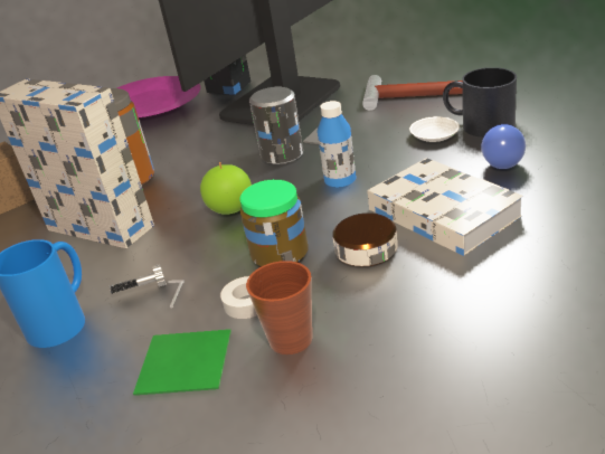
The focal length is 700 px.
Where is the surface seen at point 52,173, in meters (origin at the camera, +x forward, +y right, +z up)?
(1.017, -0.352, 0.074)

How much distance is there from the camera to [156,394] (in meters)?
0.767

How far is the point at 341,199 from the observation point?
1.059 metres

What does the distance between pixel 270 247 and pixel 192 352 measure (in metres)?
0.175

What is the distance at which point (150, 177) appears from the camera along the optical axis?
119.6cm

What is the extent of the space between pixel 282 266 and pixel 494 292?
10.18 inches

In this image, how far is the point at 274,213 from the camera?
883 mm

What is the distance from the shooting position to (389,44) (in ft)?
5.290

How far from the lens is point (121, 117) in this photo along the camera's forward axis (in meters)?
1.122

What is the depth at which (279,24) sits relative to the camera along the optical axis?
1.306 metres

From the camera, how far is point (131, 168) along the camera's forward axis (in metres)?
1.012

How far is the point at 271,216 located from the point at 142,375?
0.247 m

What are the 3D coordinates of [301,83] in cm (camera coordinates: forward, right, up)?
(145.4, -0.1, 29.4)

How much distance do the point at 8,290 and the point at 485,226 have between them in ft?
1.928

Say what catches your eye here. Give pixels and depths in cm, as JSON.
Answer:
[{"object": "bolt", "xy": [141, 281], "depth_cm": 92.4}, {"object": "monitor", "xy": [242, 2], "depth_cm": 124.8}, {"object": "can", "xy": [276, 125], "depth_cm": 114.2}]
